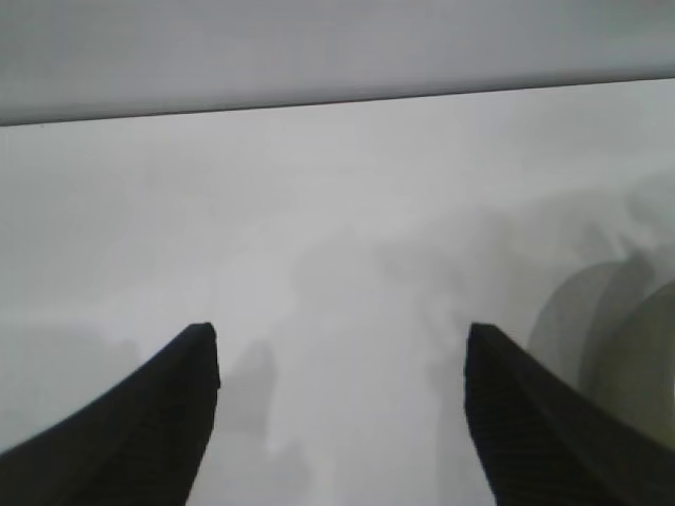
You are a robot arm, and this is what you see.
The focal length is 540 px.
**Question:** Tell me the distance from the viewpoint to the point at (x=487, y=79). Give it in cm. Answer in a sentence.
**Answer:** Relative to the camera, the point at (x=487, y=79) sits at a depth of 40.4 cm.

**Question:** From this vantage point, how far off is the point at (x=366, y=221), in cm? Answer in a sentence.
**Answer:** Along the camera's viewing axis, the point at (x=366, y=221) is 32.4 cm out.

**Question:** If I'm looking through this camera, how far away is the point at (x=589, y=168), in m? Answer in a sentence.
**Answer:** The point at (x=589, y=168) lies at roughly 0.416 m from the camera.

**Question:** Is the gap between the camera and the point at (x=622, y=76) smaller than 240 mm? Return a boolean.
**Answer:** false

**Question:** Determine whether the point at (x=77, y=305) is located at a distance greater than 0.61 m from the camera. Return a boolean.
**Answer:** false

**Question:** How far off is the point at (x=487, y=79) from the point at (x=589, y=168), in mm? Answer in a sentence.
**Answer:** The vector from the point at (x=589, y=168) to the point at (x=487, y=79) has a length of 103 mm.

